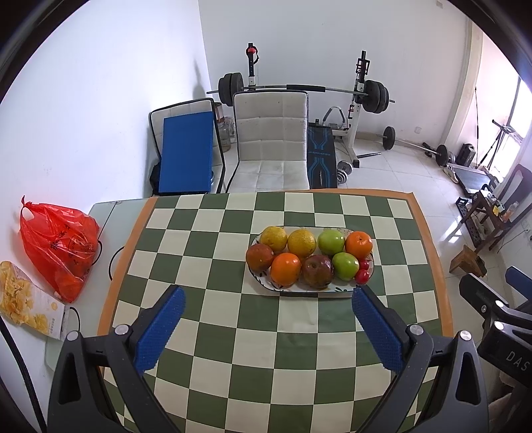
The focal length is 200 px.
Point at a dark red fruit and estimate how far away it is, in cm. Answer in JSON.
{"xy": [259, 256], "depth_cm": 38.0}
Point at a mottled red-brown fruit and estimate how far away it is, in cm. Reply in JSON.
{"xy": [318, 271], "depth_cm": 35.8}
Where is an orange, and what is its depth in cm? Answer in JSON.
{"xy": [358, 244], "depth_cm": 39.2}
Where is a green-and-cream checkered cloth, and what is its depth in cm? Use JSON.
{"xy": [213, 253], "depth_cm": 46.5}
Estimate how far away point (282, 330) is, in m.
0.356
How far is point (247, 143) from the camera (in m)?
1.087
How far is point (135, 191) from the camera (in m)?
0.915
